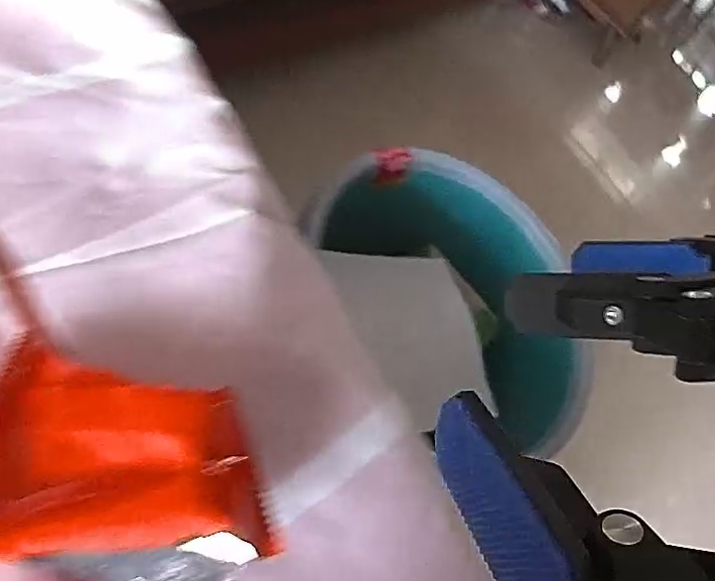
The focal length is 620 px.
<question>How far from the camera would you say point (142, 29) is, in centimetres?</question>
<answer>about 27.8 cm</answer>
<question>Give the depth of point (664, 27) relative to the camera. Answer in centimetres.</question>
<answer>about 265.6 cm</answer>
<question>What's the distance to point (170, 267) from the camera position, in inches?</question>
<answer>about 9.1 in</answer>
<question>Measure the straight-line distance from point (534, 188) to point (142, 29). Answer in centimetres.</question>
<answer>about 113.8 cm</answer>
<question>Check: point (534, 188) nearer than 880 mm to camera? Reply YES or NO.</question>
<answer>NO</answer>
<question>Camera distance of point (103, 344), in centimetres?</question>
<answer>about 20.5 cm</answer>
